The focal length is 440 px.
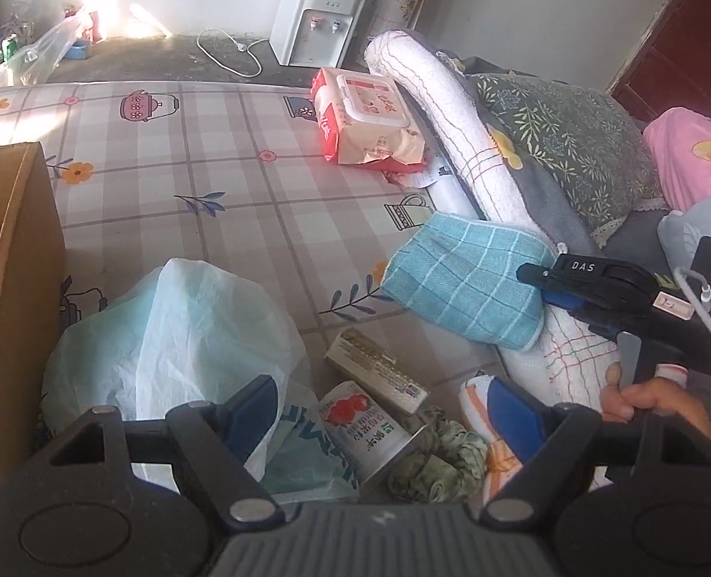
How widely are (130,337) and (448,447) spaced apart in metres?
0.228

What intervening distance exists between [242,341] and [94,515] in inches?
6.31

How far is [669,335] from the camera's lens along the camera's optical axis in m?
0.237

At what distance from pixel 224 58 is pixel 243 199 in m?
1.364

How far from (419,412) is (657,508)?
0.866 feet

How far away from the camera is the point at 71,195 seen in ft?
1.156

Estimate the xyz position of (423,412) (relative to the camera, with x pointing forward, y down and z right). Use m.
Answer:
(0.313, 0.092, 0.049)

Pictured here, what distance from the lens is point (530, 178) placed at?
0.437 meters

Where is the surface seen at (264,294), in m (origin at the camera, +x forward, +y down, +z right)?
(0.257, 0.003, -0.054)

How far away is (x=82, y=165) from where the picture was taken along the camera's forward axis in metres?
0.377

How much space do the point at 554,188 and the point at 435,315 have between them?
8.23 inches

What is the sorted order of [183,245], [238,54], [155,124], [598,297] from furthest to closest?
[238,54] > [155,124] > [183,245] > [598,297]

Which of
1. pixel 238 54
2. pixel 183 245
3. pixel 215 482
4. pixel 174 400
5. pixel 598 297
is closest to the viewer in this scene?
pixel 215 482

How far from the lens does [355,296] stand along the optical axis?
38.1 centimetres

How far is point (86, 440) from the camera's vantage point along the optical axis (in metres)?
0.080

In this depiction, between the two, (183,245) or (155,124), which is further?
(155,124)

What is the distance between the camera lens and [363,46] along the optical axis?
163.9cm

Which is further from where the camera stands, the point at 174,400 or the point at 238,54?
the point at 238,54

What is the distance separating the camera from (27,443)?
17.3 cm

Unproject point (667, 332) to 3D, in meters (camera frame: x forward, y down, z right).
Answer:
(0.238, 0.031, 0.209)

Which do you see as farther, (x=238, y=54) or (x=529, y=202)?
(x=238, y=54)

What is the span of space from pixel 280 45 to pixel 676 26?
2.338 m

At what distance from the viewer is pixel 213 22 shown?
1.487 metres
